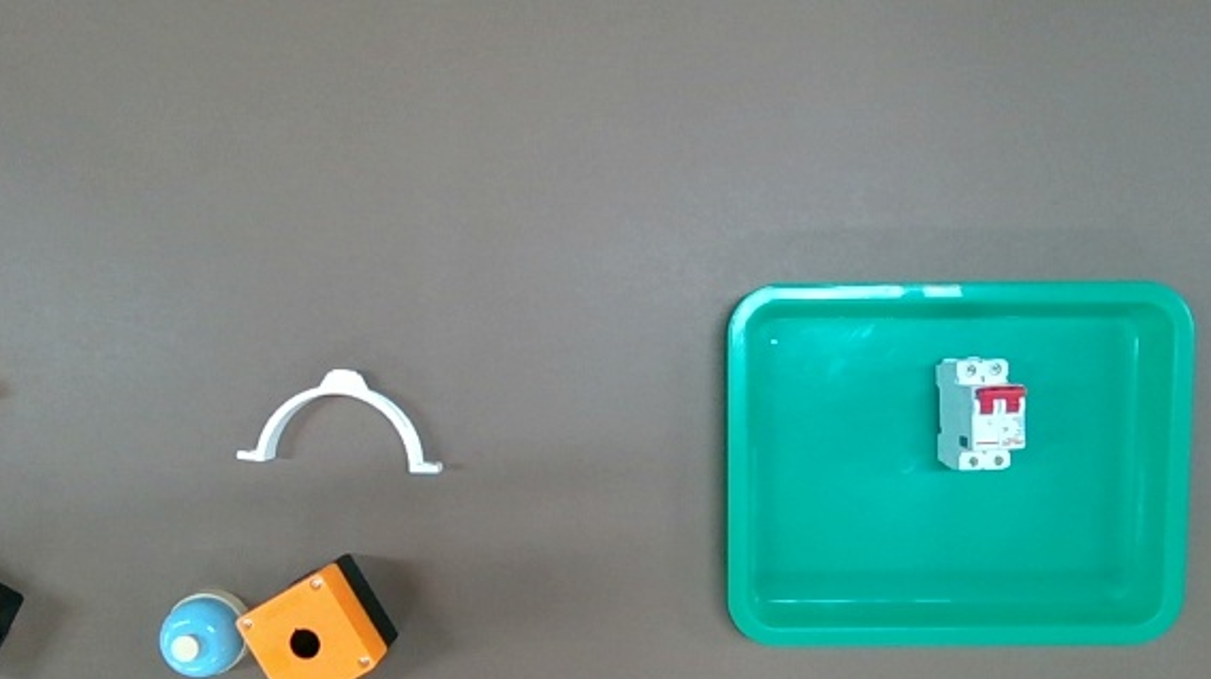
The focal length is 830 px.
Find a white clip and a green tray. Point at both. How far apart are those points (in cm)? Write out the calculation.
White clip: pixel (340, 383), depth: about 61.3 cm
Green tray: pixel (861, 543), depth: about 62.4 cm
Difference in the image plane: about 40.8 cm
Depth difference = 62.4 - 61.3 = 1.1 cm
Total distance = sqrt(difference in the image plane^2 + depth difference^2) = sqrt(40.8^2 + 1.1^2) = 40.8 cm
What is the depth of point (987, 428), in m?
0.547
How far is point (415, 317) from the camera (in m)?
0.619
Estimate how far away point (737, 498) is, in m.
0.605
